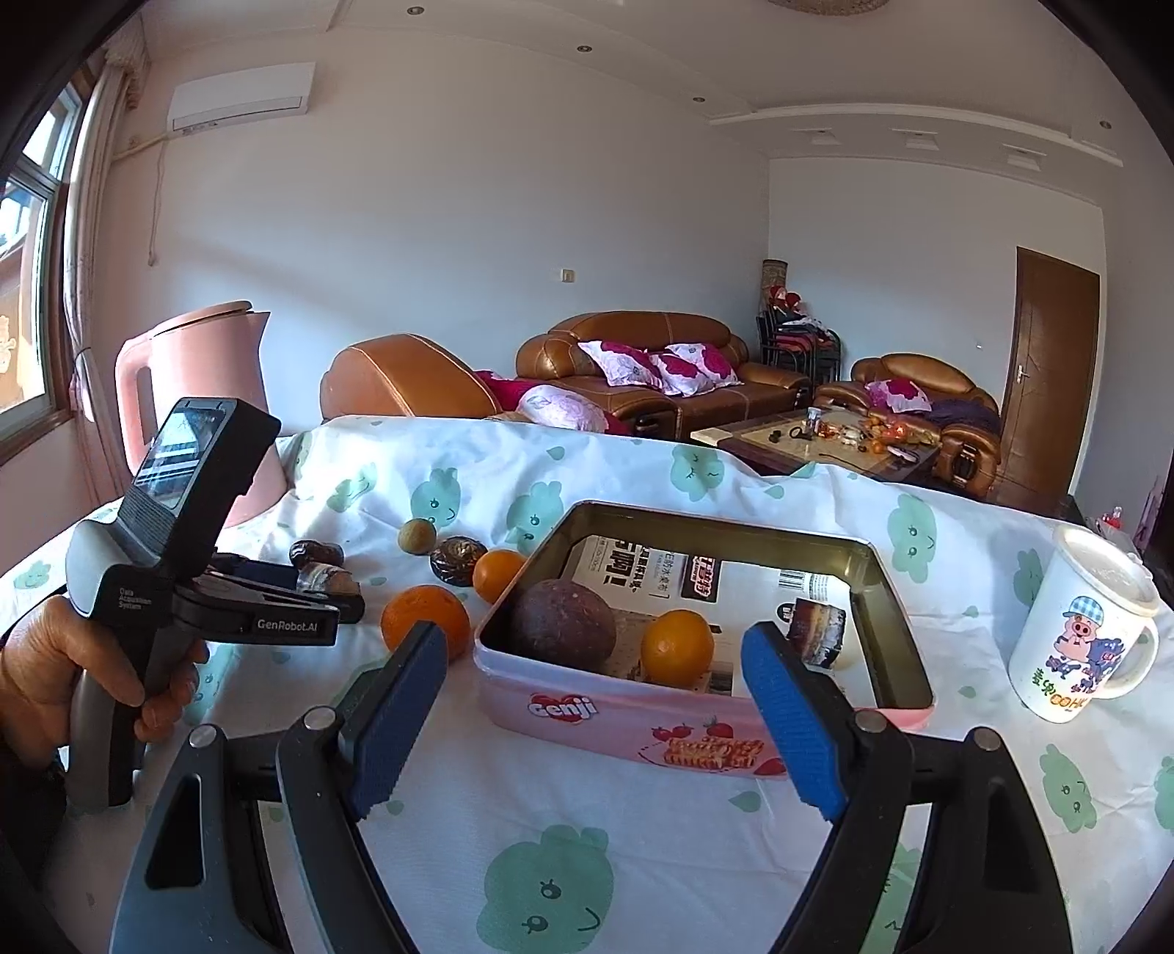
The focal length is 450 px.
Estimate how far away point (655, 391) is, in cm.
235.1
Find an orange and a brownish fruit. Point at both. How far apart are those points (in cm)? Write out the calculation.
Orange: pixel (679, 641), depth ≈ 20.3 cm
Brownish fruit: pixel (564, 624), depth ≈ 19.4 cm
Offset across the image ≈ 5.4 cm
Depth offset = 20.3 - 19.4 = 0.9 cm
Distance = √(offset across the image² + depth offset²) = √(5.4² + 0.9²) = 5.5 cm
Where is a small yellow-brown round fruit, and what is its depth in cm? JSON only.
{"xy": [417, 534], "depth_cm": 31.4}
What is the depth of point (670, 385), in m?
2.56
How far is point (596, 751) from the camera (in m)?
0.18
